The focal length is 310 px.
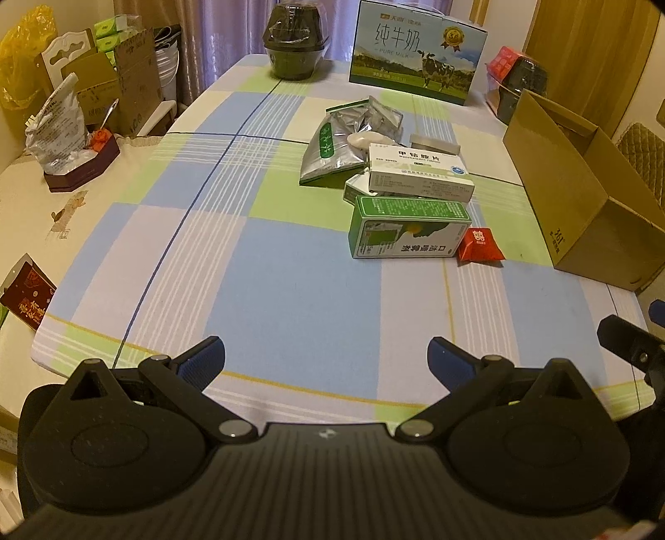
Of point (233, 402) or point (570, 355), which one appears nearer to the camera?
point (233, 402)

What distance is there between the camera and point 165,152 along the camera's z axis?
397mm

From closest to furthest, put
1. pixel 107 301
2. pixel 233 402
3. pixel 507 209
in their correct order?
1. pixel 233 402
2. pixel 107 301
3. pixel 507 209

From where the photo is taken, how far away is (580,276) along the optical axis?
323 mm

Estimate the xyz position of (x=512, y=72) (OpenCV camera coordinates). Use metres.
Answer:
(0.406, -0.421, 0.489)

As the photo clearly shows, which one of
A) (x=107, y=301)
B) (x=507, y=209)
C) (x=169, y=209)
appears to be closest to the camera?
(x=107, y=301)

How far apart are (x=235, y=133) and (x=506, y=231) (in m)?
0.413

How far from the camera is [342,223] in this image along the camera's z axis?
0.335 m

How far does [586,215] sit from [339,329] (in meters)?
0.314

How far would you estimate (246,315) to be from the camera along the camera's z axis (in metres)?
0.259

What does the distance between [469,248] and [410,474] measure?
29.9cm

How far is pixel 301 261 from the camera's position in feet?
0.982

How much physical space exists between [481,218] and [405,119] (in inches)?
9.99

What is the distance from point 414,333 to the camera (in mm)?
262

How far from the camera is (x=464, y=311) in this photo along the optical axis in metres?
0.279

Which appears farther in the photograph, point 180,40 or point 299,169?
point 180,40

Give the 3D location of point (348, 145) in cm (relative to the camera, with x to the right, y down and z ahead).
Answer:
(2.7, -14.9, 36.5)

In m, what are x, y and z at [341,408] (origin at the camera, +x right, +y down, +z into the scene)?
(0.012, 0.109, 0.220)

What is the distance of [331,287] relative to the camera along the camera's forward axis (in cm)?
28.4

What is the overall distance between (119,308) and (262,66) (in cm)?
64.1

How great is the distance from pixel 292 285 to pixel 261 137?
0.265 m

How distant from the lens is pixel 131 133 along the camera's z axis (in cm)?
93.2
